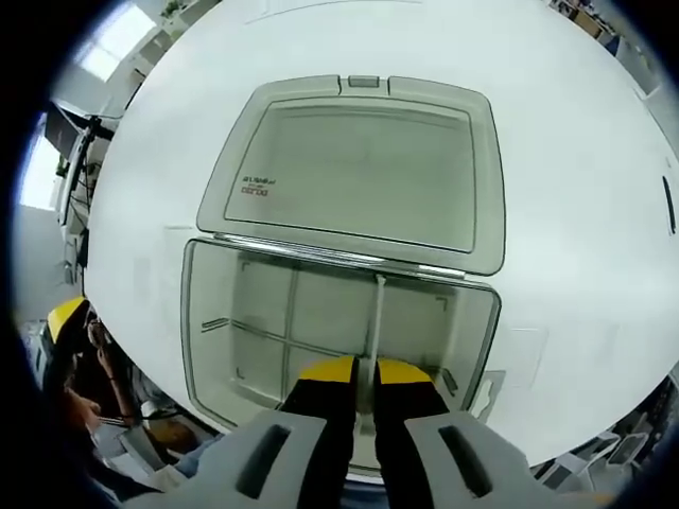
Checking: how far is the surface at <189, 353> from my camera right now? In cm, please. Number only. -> 10.2
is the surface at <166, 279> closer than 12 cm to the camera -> no
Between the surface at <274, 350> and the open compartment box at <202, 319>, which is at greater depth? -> surface at <274, 350>
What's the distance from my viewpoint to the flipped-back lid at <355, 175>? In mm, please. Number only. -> 118
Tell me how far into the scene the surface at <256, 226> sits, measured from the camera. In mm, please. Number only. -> 111
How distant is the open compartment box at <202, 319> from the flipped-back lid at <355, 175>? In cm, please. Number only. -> 13.1
